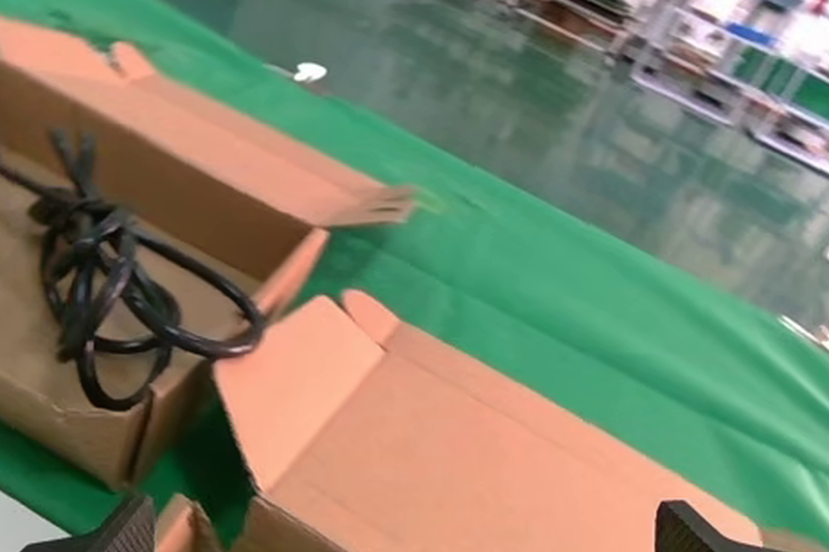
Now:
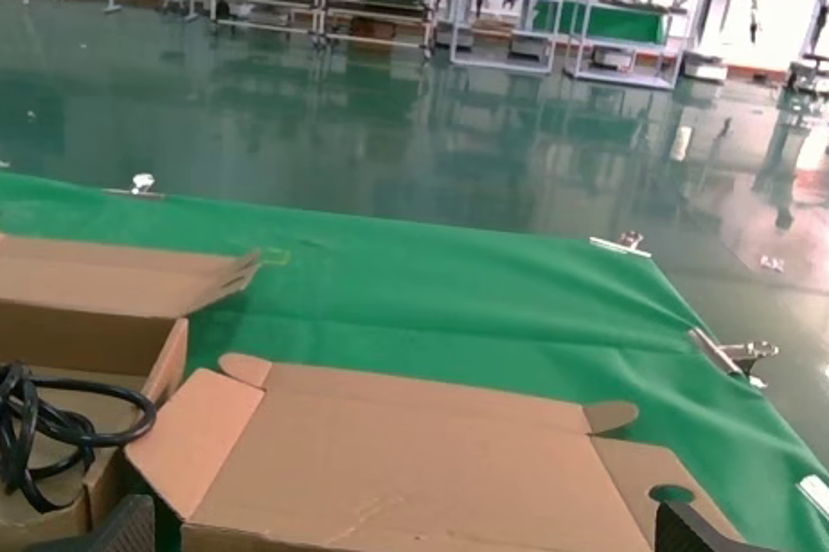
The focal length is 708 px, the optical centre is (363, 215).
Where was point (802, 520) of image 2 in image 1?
out of view
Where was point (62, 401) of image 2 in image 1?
[158, 272]
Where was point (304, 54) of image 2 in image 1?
[486, 20]
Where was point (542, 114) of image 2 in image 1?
[704, 163]
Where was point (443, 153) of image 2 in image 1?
[585, 165]
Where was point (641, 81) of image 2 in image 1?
[825, 168]
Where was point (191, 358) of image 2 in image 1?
[313, 279]
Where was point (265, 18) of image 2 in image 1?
out of view
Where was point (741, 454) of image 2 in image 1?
out of view
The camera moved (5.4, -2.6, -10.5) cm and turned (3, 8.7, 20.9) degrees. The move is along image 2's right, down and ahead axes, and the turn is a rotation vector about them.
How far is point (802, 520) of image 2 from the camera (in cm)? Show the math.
In image 1: out of view, so can't triangulate
Estimated depth ≈ 44.1 cm
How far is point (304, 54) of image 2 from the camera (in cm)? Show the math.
In image 1: (486, 20)
Lens distortion: small
Without the rotation = (486, 20) rotated by (-3, -8.7, -20.9) degrees = (310, 49)
Disparity in x = 310 - 304 = 6 px, too small to triangulate
Estimated depth ≈ 620.1 cm
